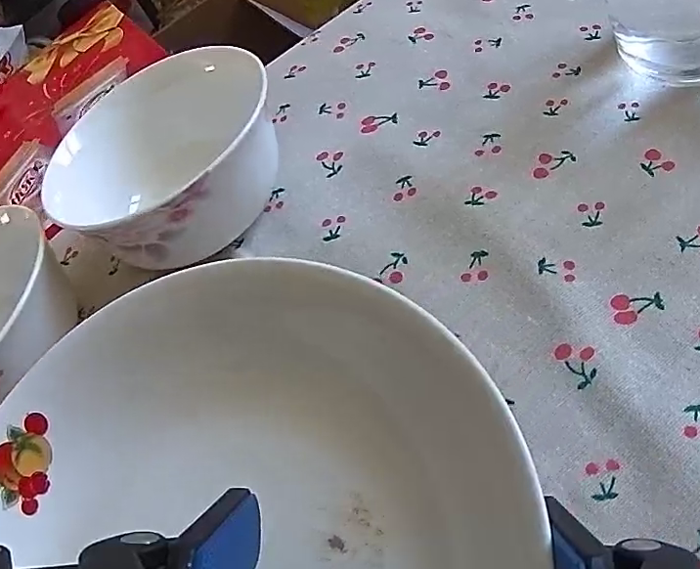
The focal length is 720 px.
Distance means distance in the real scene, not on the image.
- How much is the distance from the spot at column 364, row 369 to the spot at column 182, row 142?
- about 21.6 cm
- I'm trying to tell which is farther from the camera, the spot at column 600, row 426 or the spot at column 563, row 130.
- the spot at column 563, row 130
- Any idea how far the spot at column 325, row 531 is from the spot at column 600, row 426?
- about 9.7 cm
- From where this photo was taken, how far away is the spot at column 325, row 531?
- about 15.6 cm
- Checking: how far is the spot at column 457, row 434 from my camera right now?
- about 14.2 cm
